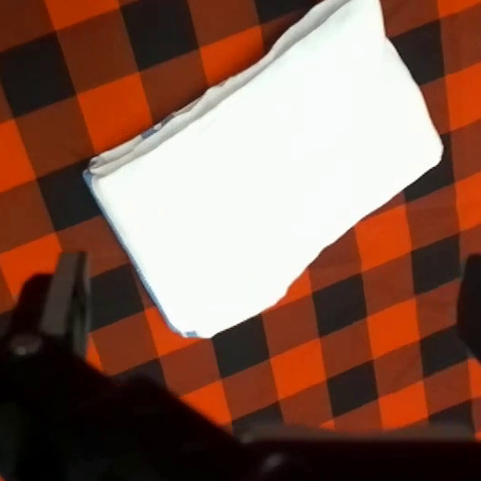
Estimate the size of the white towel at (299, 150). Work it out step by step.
Actual span: about 21.8 cm
Endpoints: (135, 265), (409, 75)
Span in the image = sqrt((409 - 135)^2 + (265 - 75)^2) = 333 px
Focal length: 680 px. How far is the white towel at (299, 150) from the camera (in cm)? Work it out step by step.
Distance from the camera = focal length * actual span / span in the image = 680 * 21.8 / 333 = 44.5 cm
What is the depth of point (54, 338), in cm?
12.0
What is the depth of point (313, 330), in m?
0.510
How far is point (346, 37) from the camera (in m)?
0.421
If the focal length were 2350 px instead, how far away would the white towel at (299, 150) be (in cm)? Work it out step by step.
Distance from the camera = focal length * actual span / span in the image = 2350 * 21.8 / 333 = 153.8 cm
